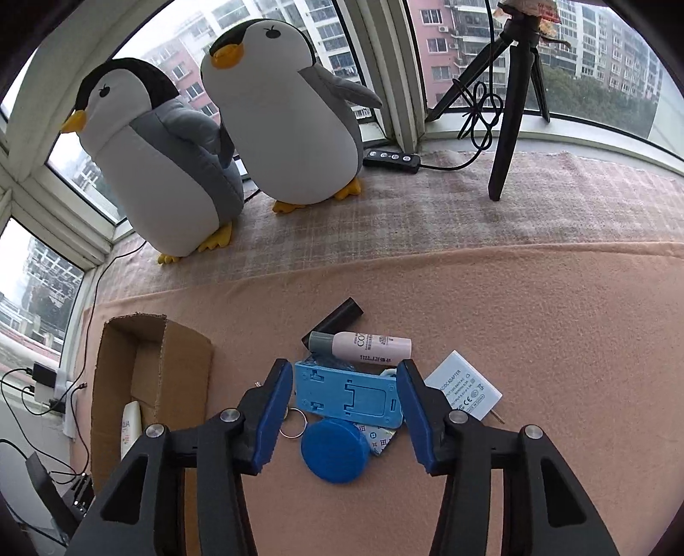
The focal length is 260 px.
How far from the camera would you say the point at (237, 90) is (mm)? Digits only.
155

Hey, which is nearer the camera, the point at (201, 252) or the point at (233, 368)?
point at (233, 368)

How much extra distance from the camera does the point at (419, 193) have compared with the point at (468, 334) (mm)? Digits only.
67

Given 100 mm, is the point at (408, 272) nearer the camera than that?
nope

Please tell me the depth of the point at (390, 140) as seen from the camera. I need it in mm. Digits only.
282

